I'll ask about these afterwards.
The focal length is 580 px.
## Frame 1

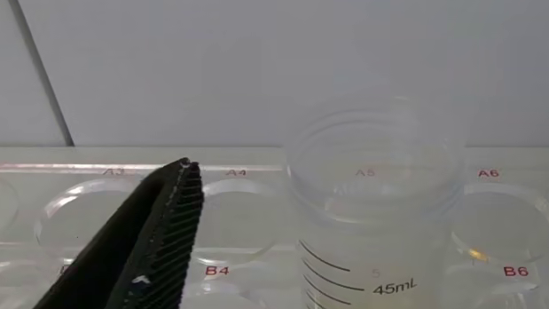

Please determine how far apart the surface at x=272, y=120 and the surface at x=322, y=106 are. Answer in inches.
1.0
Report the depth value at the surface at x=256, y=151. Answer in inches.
11.5
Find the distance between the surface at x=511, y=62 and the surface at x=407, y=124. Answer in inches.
2.1
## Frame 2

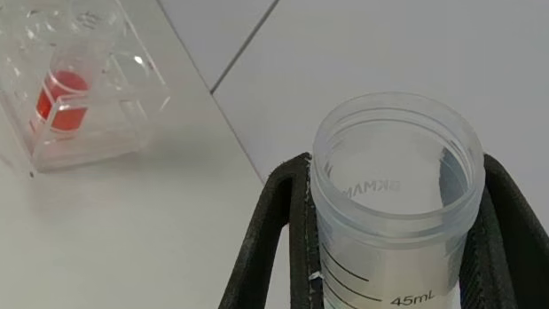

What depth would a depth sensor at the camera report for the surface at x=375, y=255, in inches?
4.1
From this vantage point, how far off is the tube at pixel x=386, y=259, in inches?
4.1
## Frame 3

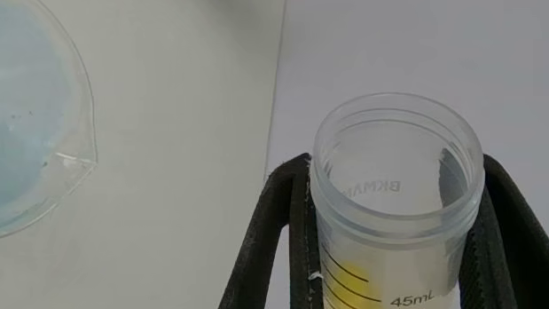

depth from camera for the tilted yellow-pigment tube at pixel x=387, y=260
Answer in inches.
4.1
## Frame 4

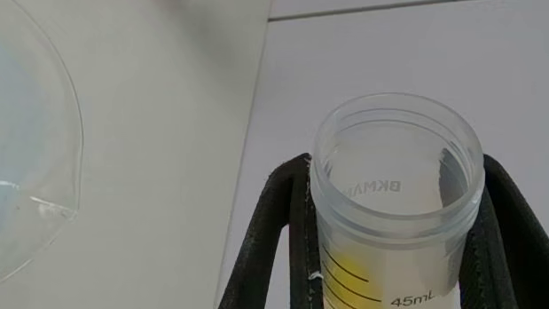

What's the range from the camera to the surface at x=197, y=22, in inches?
15.8
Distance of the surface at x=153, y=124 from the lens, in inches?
14.3
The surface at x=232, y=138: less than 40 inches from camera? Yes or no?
yes
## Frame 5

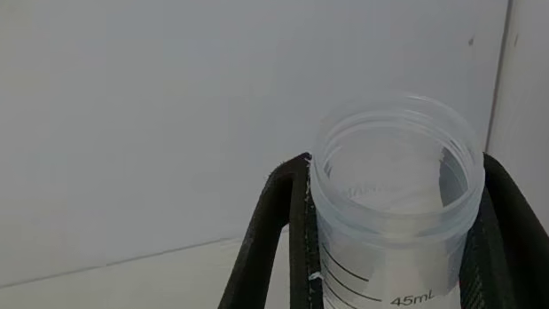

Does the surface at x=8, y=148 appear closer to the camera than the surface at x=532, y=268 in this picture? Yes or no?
no
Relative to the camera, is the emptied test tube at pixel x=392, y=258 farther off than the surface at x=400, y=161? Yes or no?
no
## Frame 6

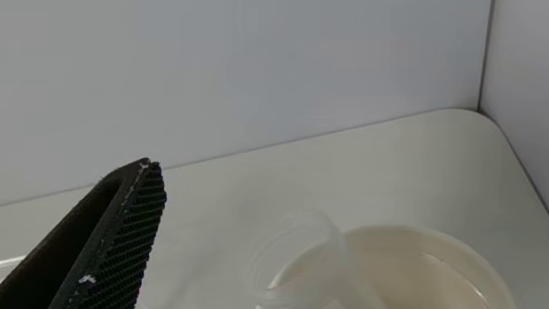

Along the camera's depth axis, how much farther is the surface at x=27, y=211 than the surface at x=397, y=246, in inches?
6.3
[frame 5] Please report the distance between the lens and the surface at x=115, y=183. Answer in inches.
13.4
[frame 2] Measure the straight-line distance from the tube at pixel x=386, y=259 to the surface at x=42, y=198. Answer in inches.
13.7
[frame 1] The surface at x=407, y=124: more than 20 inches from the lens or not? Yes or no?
no
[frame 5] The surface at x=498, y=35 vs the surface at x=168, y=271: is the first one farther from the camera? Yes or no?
no
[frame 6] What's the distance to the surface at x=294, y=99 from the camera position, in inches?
12.5
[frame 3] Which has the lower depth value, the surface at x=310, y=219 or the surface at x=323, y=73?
surface at x=310, y=219
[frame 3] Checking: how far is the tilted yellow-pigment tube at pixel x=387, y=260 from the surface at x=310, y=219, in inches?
0.7
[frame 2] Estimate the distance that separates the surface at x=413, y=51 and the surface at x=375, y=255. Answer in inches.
11.9
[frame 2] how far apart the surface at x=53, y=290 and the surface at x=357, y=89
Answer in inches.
9.6
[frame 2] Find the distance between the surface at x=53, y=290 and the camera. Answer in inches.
14.6
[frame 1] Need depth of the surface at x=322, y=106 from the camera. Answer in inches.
10.8
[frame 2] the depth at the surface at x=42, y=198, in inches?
15.9
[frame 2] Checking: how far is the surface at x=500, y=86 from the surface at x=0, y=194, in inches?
12.7
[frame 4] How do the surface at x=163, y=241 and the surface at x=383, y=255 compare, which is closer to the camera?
surface at x=383, y=255
